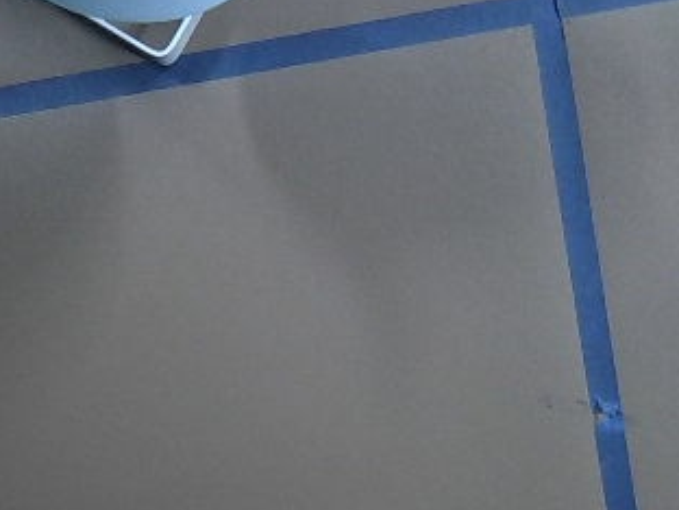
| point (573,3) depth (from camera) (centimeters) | 33.7 |
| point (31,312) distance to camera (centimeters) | 32.4 |
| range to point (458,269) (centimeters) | 33.2 |
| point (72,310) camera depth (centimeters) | 32.4 |
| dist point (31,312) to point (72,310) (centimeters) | 1.3 |
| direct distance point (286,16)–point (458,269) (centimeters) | 9.8 |
